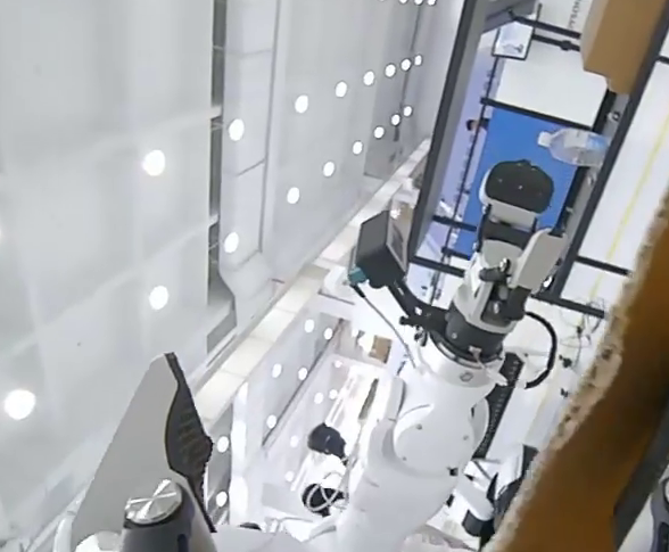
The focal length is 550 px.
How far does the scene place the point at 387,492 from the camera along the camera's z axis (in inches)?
20.56

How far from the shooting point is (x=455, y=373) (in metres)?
0.443

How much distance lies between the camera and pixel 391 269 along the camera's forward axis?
423mm

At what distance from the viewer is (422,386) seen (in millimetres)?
464
